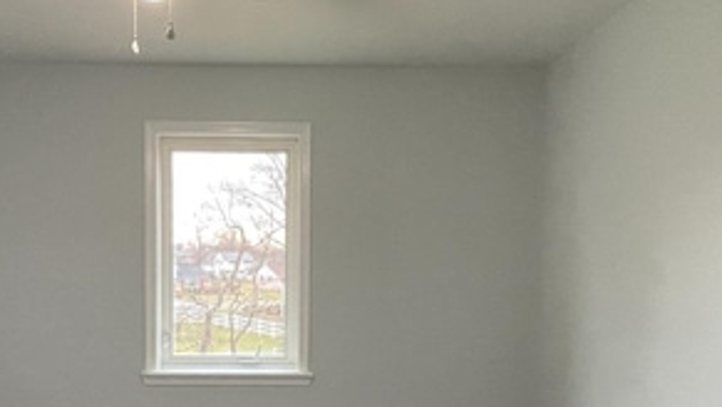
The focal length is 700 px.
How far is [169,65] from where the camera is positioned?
3.69 metres

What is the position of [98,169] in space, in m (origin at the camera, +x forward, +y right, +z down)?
(3.62, -1.40, -0.17)

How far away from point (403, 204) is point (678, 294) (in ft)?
5.20

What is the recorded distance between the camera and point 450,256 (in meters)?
3.77

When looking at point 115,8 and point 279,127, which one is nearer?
point 115,8

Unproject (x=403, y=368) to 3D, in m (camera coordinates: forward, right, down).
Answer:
(3.70, 0.22, 0.90)

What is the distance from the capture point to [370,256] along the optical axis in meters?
3.73

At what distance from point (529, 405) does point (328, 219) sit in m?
1.47

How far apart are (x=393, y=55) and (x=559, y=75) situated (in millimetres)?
835

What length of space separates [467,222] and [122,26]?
1.96m

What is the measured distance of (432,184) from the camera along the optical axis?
3.80 meters

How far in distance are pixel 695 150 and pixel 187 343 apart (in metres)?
2.57

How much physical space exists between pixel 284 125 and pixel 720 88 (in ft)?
6.82

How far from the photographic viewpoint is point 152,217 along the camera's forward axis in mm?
3630

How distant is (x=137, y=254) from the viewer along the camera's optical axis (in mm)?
3593

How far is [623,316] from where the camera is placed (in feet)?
9.36

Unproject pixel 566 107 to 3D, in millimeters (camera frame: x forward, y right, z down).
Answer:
(3575, 972, -435)

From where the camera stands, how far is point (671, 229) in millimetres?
2565

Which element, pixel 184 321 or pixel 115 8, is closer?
pixel 115 8

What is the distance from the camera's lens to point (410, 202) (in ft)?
12.4
